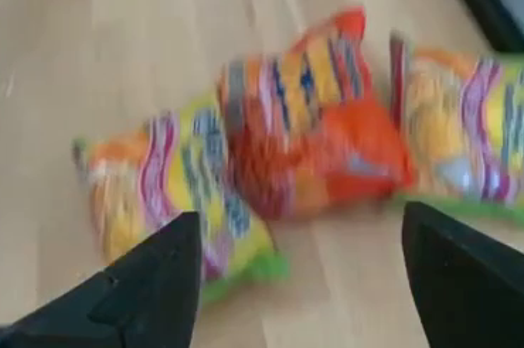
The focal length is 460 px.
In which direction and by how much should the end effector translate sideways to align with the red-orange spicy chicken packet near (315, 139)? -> 30mm right
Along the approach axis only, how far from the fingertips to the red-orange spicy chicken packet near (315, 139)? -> 181mm
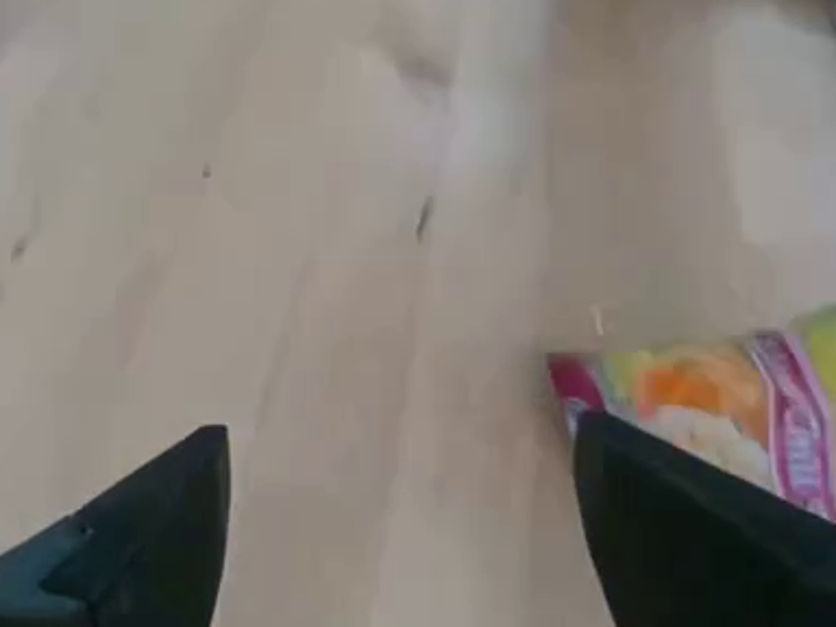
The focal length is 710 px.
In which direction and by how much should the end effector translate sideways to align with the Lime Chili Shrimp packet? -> 140mm right
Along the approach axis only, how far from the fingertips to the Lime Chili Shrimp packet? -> 104mm
